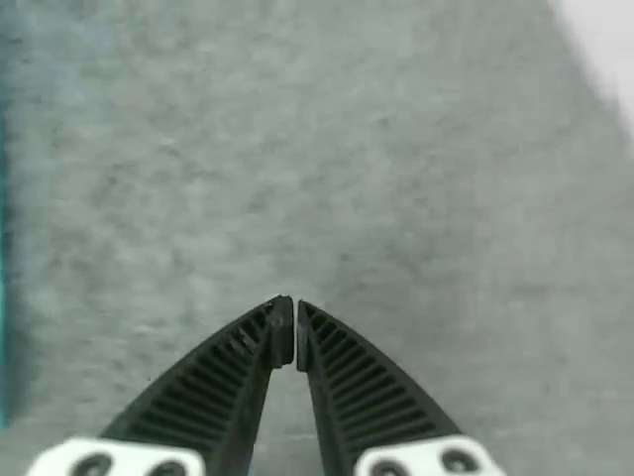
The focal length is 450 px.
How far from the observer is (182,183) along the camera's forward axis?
8.15 inches

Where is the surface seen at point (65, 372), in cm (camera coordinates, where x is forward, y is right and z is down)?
(19.3, -11.3, 5.8)

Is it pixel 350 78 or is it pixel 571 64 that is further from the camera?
pixel 571 64

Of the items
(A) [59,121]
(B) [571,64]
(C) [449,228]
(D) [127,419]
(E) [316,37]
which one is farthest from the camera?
(B) [571,64]

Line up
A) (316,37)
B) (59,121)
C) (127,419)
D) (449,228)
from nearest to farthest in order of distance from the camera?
1. (127,419)
2. (59,121)
3. (316,37)
4. (449,228)

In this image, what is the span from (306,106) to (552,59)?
176 mm

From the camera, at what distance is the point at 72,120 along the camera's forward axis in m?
0.189

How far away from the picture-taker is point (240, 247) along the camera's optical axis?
218mm

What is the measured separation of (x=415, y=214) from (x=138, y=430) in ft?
0.658

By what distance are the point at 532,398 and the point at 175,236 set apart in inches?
9.70

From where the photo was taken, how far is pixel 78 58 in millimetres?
189

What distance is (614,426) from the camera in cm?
32.6

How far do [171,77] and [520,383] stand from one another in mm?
271

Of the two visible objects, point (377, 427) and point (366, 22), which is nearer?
point (377, 427)

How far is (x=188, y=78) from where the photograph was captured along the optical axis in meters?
0.206

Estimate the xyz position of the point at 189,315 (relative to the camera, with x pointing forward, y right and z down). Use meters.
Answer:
(0.211, -0.065, 0.036)

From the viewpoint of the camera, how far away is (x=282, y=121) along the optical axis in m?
0.224

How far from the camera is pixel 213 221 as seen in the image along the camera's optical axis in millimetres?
213

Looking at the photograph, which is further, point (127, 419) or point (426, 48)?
point (426, 48)

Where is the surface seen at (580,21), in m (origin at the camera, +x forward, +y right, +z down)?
(0.295, 0.167, -0.143)

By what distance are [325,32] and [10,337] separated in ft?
0.662

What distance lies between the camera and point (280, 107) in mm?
223

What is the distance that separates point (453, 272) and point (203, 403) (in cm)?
20.3
